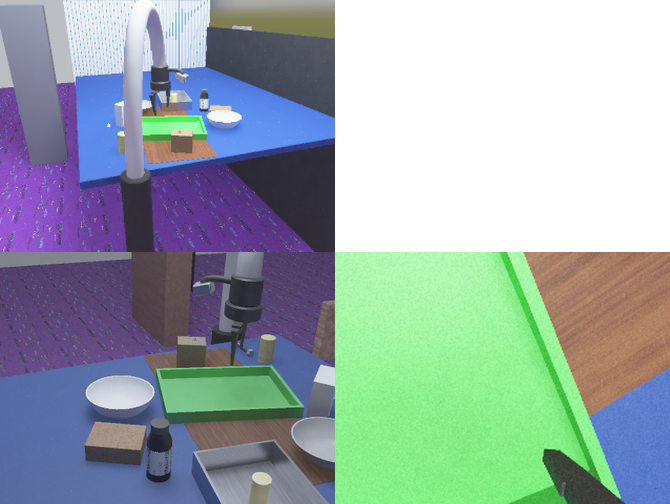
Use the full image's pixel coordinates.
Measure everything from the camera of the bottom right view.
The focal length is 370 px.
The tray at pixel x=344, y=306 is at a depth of twenty-one centimetres.
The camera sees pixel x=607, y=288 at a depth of twenty-three centimetres.
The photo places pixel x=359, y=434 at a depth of twenty-four centimetres.
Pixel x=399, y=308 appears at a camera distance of twenty-one centimetres.
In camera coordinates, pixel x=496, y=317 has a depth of twenty-three centimetres.
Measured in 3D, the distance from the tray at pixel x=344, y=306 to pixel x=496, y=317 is nine centimetres.
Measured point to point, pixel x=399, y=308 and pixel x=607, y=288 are thirteen centimetres apart.
